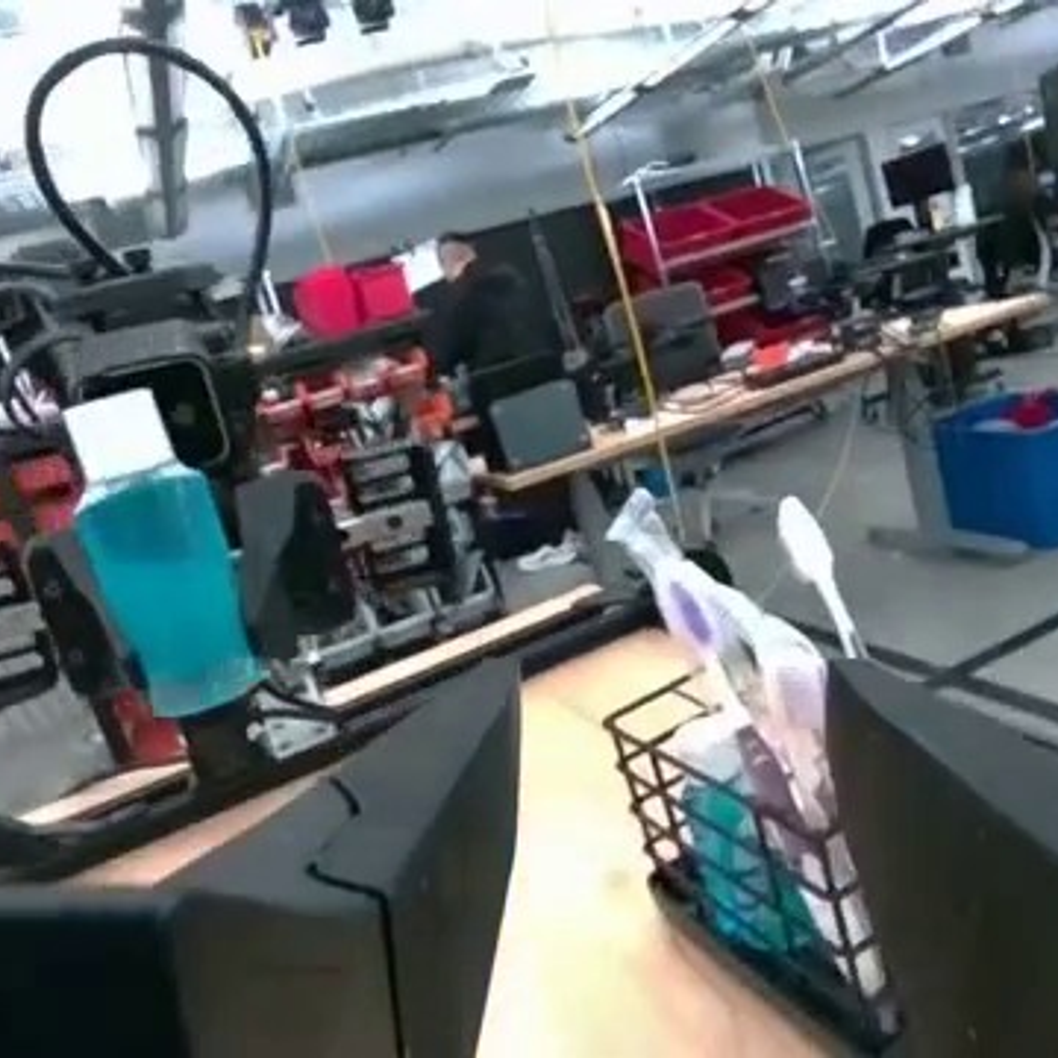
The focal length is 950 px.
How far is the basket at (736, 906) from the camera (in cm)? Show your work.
Actual size ≈ 15.0 cm
Edges: (607, 722), (881, 1001)
Size in the image = √((881 − 607)² + (1001 − 722)²) = 391 px
Depth = focal length × actual size ÷ size in the image = 950 × 15.0 ÷ 391 = 36.4 cm
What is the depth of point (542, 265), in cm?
478.1
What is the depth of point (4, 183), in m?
4.217
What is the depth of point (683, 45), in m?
4.984
